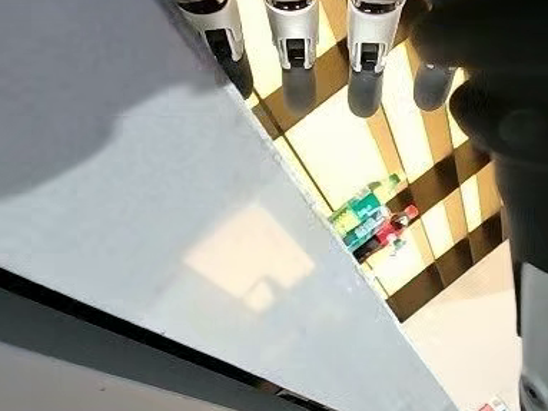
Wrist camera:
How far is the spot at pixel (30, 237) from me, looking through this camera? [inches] Around 4.1 inches.
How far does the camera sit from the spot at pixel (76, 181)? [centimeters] It's 10.0 centimeters away.
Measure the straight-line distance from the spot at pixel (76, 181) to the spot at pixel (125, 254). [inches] 1.1 inches or so.
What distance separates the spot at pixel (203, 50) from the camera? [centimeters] Its depth is about 9.3 centimeters.
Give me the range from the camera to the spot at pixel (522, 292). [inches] The depth is 3.9 inches.
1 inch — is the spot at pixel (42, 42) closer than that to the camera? no
